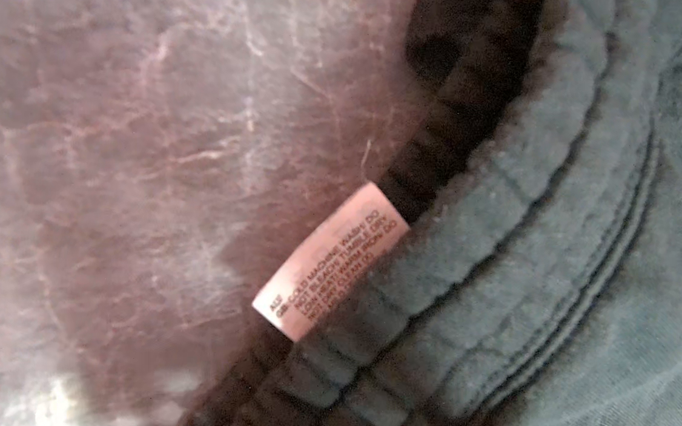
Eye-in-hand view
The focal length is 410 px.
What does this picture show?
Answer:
A close-up of a dark, gathered fabric edge with a printed care label sticking out, next to a creased pinkish-brown surface.
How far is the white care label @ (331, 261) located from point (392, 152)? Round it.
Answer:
about 1 in
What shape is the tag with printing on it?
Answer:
Roughly rectangular
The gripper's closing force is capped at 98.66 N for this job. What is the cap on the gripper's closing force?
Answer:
98.66 N
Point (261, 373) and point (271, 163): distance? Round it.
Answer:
about 2 in
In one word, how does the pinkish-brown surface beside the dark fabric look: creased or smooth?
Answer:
Creased
